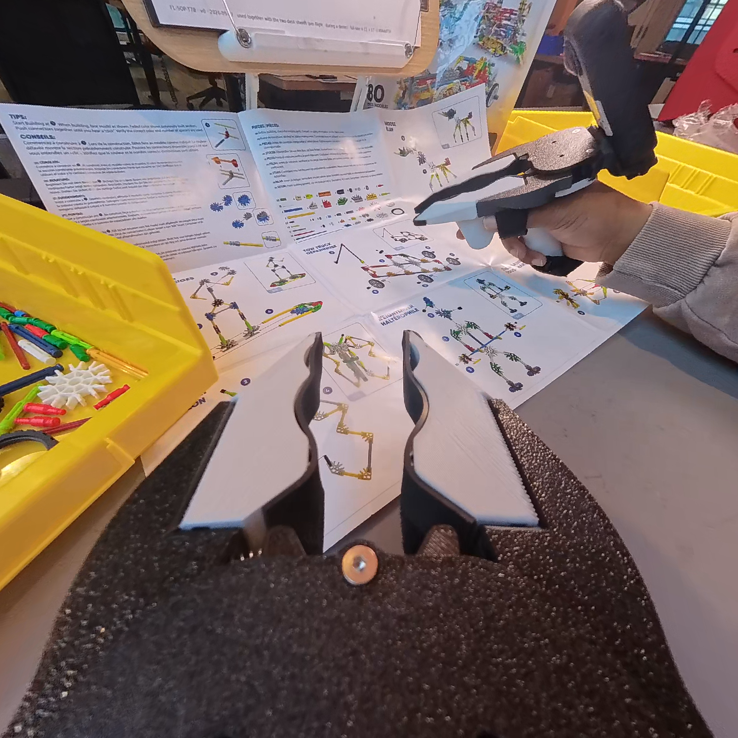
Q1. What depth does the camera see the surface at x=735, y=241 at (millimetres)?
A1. approximately 248 mm

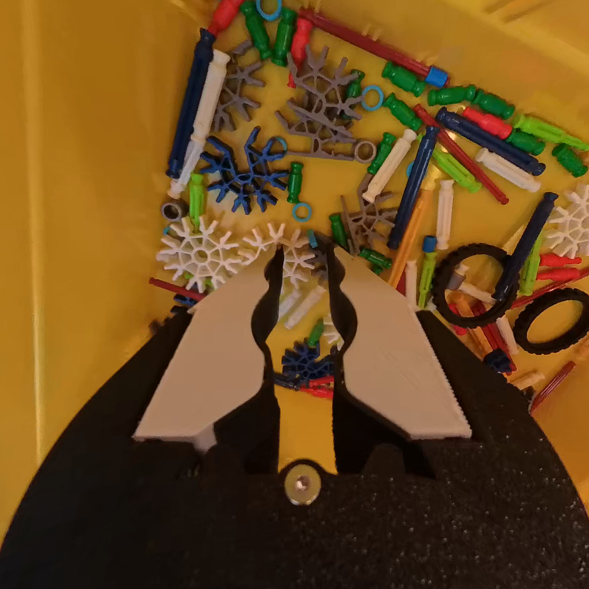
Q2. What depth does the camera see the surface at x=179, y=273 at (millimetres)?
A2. approximately 161 mm

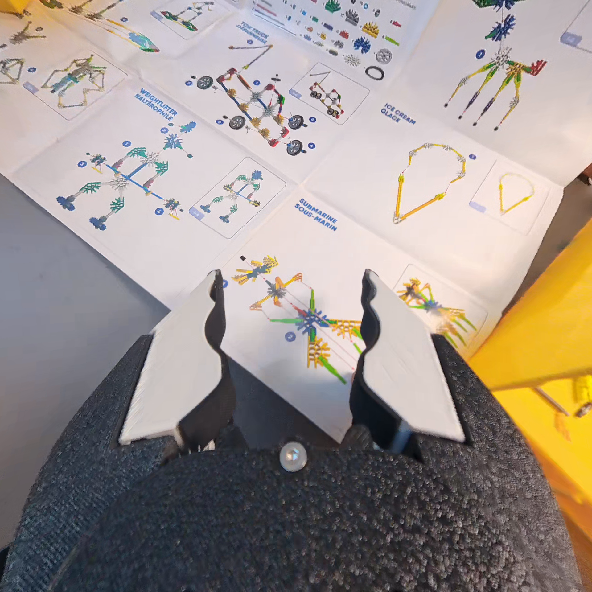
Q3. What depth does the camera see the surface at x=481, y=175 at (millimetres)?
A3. approximately 221 mm

